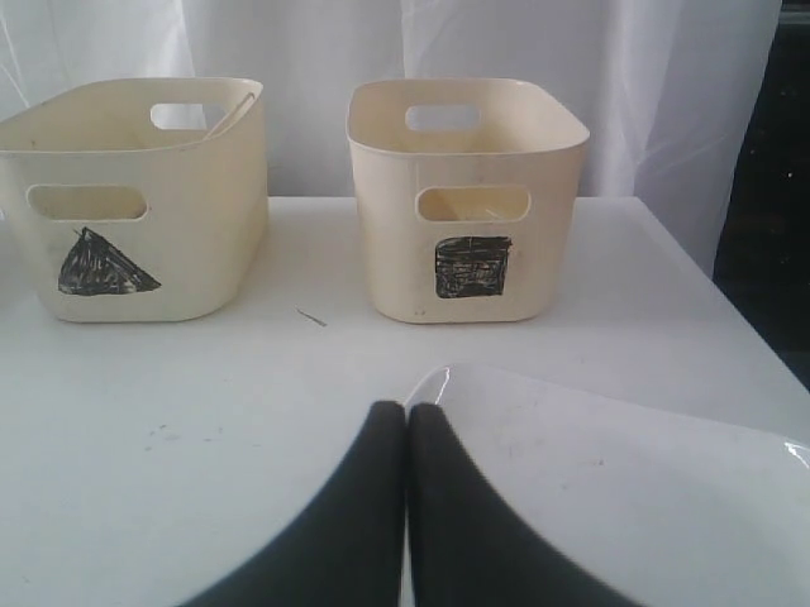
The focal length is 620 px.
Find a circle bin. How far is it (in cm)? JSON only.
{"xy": [465, 208], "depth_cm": 47.7}
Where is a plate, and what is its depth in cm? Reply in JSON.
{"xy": [681, 508], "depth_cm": 32.7}
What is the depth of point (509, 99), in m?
0.59
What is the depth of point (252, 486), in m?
0.34
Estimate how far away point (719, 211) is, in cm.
73.3
